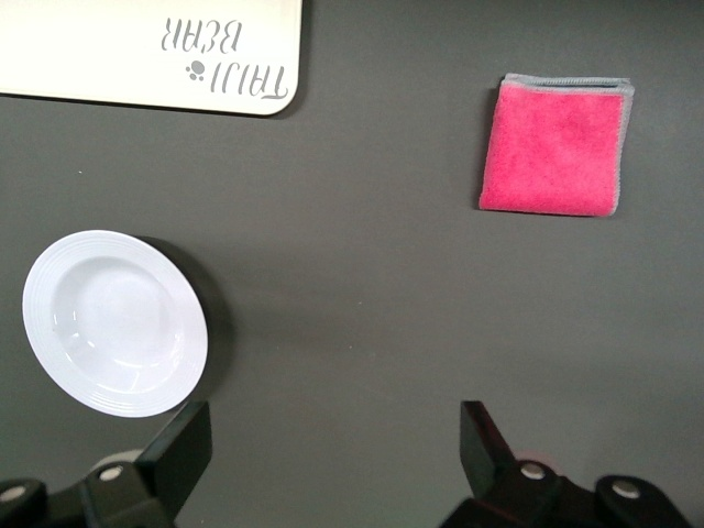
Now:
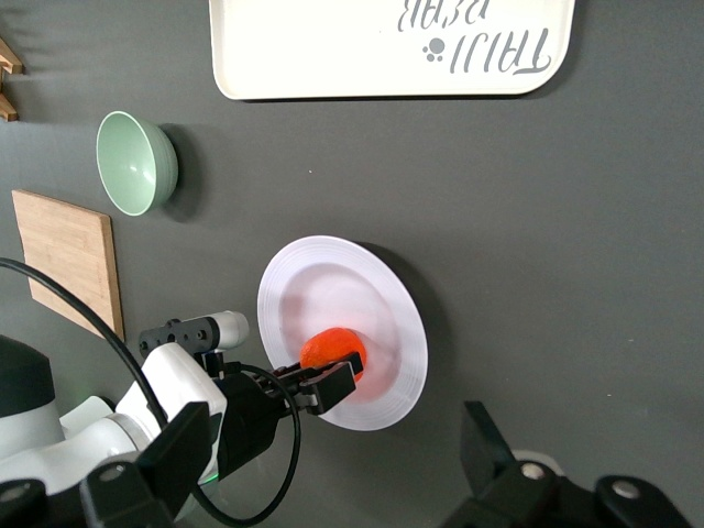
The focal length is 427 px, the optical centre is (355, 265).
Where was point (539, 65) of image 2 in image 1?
[280, 94]
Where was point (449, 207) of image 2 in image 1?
[218, 205]
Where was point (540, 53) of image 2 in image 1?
[280, 84]
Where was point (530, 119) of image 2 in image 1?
[276, 135]
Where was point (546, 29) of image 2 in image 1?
[282, 67]
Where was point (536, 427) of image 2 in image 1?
[302, 383]
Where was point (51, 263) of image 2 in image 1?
out of view
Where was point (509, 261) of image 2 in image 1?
[270, 249]
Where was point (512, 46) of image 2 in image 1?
[258, 76]
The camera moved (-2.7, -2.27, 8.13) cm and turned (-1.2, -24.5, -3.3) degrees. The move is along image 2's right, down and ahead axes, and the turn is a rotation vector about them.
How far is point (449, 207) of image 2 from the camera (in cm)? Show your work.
Match in image 1: (218, 205)
Lens distortion: small
Corrected for the turn = (218, 205) rotated by (1.2, 24.5, 3.3) degrees = (409, 196)
Shift in x = 409 - 449 = -40 px
Pixels from centre = 409 - 355 = 54 px
Depth = (focal length * move right - pixels from centre * move ahead) / shift = (427 * (-2.7) - 54 * 8.13) / (-40) = (-1152.9 - 439.02) / (-40) = -1591.92 / (-40) = 39.8 cm
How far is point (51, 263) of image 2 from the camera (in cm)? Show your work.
Match in image 1: out of view, so can't triangulate
Estimated depth: about 82.3 cm
